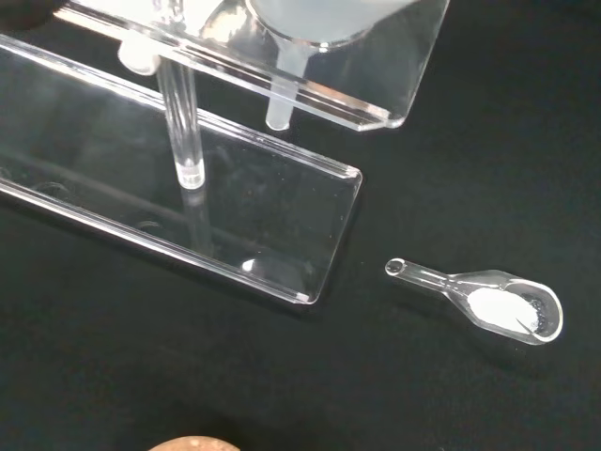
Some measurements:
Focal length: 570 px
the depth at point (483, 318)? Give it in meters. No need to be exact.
The depth is 0.34 meters.
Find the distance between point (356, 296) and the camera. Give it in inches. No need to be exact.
Depth: 13 inches.
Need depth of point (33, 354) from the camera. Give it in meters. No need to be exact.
Looks like 0.31 meters.
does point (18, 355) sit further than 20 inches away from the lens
No.
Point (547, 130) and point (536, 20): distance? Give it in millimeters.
97 millimeters
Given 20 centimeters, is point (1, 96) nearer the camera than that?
No.
